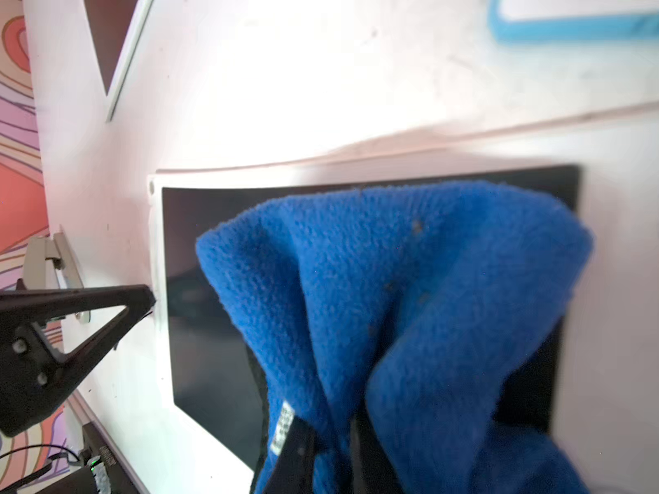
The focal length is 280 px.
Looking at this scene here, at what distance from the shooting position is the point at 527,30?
0.207 ft

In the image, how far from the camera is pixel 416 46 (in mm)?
81

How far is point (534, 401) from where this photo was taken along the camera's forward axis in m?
0.068

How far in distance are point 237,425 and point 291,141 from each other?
0.146 m

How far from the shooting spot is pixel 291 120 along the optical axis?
0.116 m

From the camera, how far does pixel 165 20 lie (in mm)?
178

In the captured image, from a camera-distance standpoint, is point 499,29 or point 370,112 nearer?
point 499,29

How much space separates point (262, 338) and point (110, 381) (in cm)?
35.3

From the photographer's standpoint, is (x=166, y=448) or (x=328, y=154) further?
(x=166, y=448)

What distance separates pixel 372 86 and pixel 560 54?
1.97 inches

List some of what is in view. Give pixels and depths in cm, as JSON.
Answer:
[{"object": "blue cloth", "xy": [385, 278], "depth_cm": 7.1}]

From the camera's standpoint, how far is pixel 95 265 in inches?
12.79

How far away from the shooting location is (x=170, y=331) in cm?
20.6

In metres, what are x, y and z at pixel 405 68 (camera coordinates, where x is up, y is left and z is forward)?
(0.051, -0.024, 0.083)

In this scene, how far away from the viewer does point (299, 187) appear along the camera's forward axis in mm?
115

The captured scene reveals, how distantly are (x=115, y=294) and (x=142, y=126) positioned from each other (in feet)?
0.374

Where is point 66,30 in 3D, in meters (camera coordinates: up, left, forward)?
(0.223, 0.288, 0.323)

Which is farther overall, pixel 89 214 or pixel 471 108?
pixel 89 214
